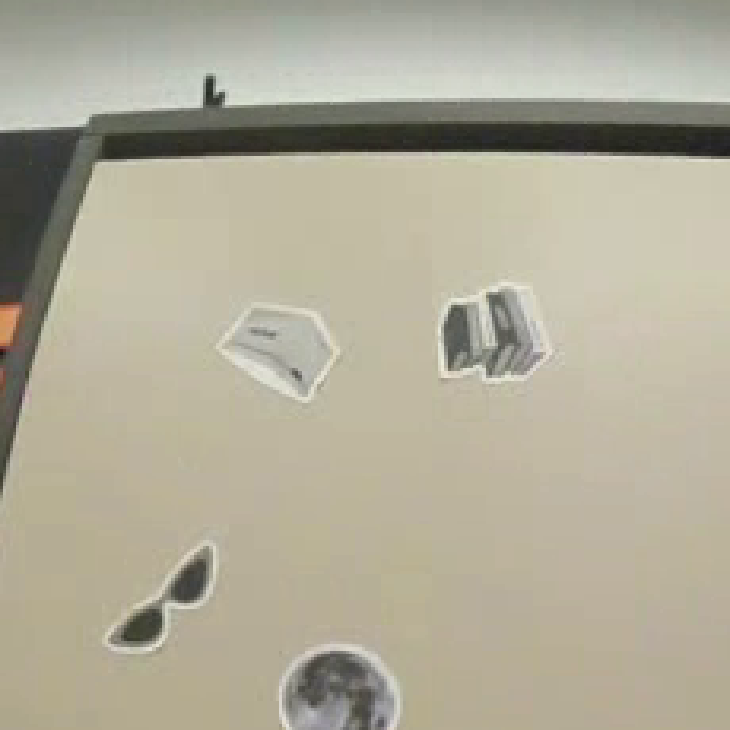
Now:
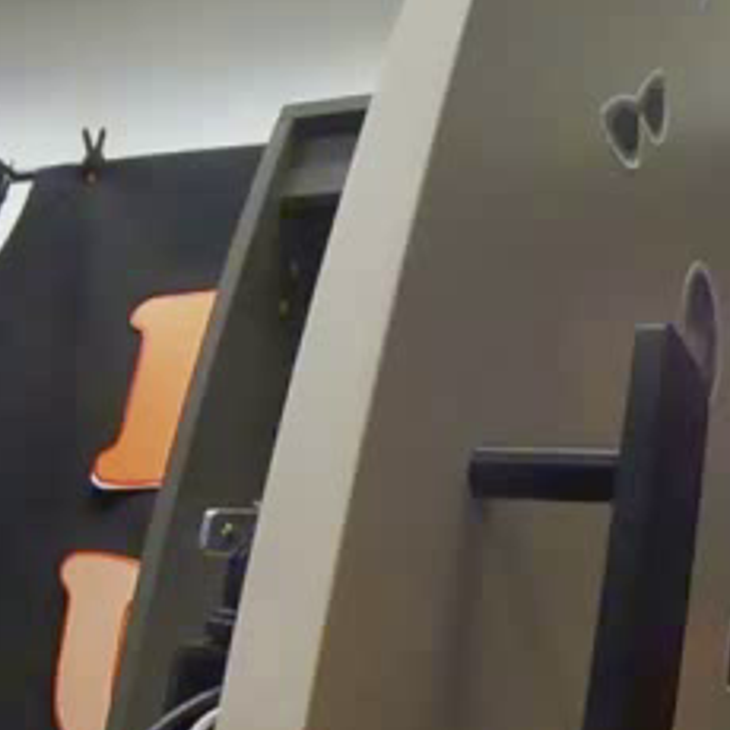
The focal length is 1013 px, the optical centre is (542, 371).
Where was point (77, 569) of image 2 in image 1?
out of view
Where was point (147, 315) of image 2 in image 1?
out of view
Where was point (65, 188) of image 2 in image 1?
out of view
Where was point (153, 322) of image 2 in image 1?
out of view
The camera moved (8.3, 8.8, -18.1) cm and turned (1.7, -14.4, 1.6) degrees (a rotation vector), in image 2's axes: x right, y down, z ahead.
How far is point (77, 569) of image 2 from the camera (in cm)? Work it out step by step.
Match in image 1: out of view, so can't triangulate
Depth by eye ≈ 113.8 cm
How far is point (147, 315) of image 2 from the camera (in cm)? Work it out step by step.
Match in image 1: out of view, so can't triangulate
Depth by eye ≈ 129.2 cm
